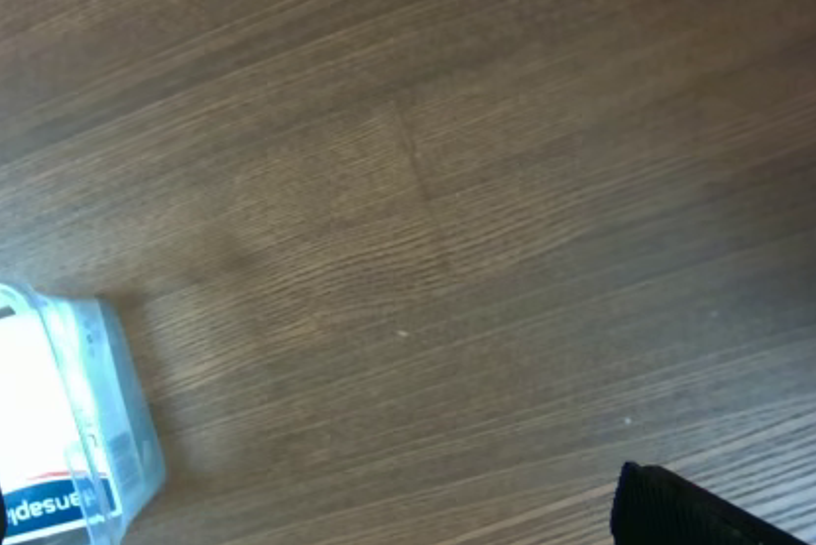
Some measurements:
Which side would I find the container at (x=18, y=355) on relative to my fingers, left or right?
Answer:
left
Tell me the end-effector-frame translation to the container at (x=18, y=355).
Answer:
left by 150 millimetres; down by 101 millimetres; forward by 189 millimetres
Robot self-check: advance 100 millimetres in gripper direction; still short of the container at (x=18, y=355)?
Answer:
yes
